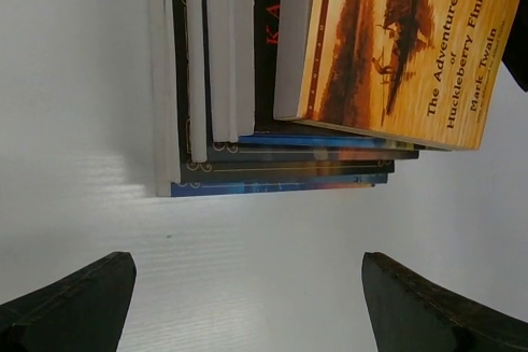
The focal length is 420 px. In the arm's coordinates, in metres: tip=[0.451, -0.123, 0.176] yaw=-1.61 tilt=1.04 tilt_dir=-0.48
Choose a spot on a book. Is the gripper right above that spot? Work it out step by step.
Book: at (393, 44)
Where the gripper would land: (113, 238)
Offset right in the image ≈ 0.104 m
Offset up in the image ≈ 0.105 m
Image right, in the arm's axes = (cos(yaw), sin(yaw)) = (cos(-1.61), sin(-1.61)) = (-0.039, -0.999)
Image up, in the arm's axes = (-sin(yaw), cos(yaw)) = (0.999, -0.039)
Move = offset right * image right + offset up * image up = 0.104 * (-0.039, -0.999) + 0.105 * (0.999, -0.039) = (0.101, -0.108) m
New position = tip + move = (0.451, -0.123) + (0.101, -0.108) = (0.552, -0.231) m
Length of the move = sqrt(0.101^2 + (-0.108)^2) = 0.148 m
Lined up (within 0.02 m)? 0.148 >= 0.02, so no
